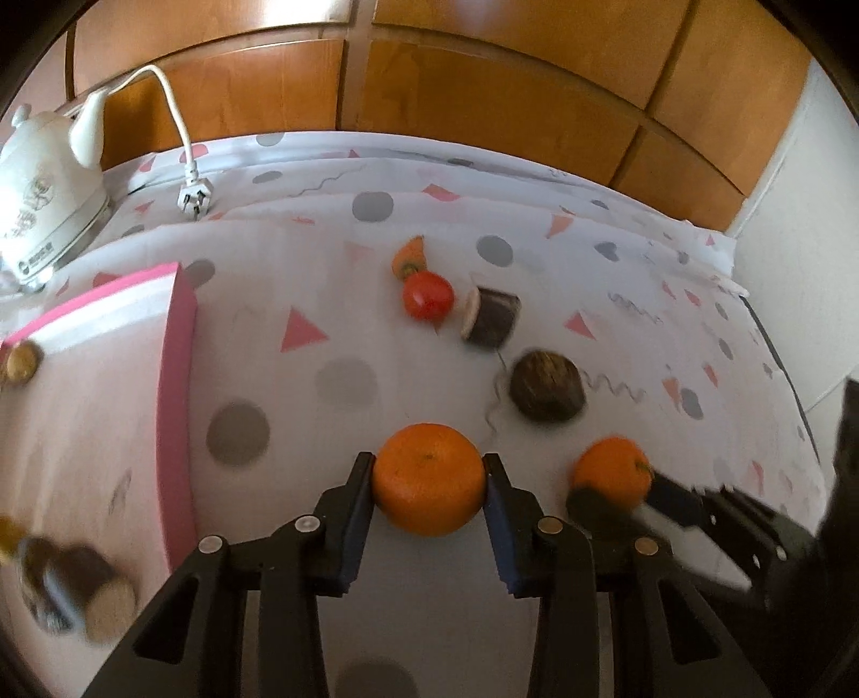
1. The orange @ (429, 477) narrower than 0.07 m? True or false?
true
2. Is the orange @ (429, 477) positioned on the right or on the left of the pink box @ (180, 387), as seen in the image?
right
